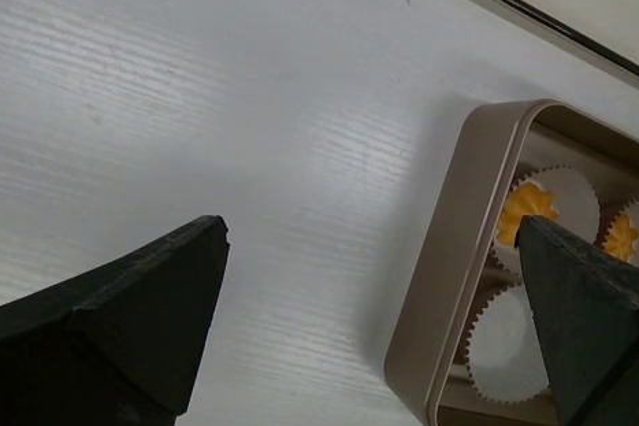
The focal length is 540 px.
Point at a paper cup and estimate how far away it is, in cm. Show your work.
Location: (505, 366)
Edges: (488, 299), (514, 401)
Span in pixels = sqrt((514 - 488)^2 + (401 - 299)^2) = 105 px
Actual span ≈ 5.9 cm
Depth = focal length * actual span / span in pixels = 540 * 5.9 / 105 = 30.3 cm
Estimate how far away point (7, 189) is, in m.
0.23
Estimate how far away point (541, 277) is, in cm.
12.9
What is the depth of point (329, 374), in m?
0.29
